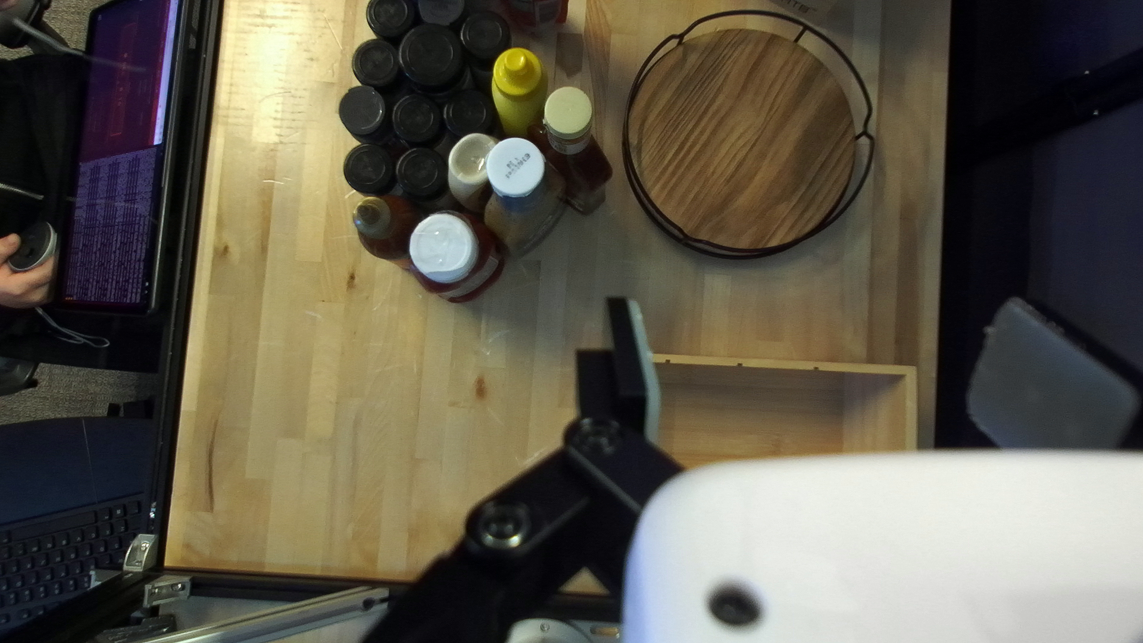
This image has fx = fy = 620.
I'm about to grab the white lid at pixel [442, 244]. How wide is it in millimeters? Leave out the unit. Answer: 54
How far from the camera would you say the white lid at pixel [442, 244] is in millimeters? Leave out the unit. Answer: 494
What's the 3D distance the yellow bottle at pixel [518, 70] to the white lid at pixel [442, 244] in millimeters? Leave out the unit. Answer: 151
